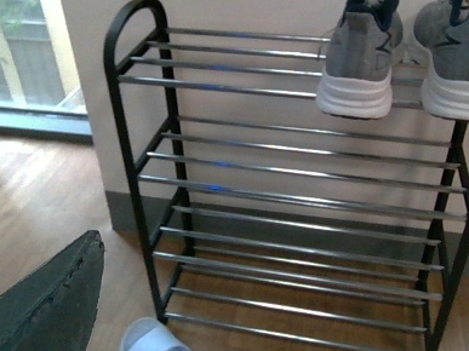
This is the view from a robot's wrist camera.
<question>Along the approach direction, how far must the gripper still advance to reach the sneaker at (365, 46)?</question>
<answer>37.2 centimetres</answer>
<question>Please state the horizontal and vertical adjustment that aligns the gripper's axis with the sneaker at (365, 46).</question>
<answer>8.8 centimetres to the right, 8.5 centimetres down</answer>
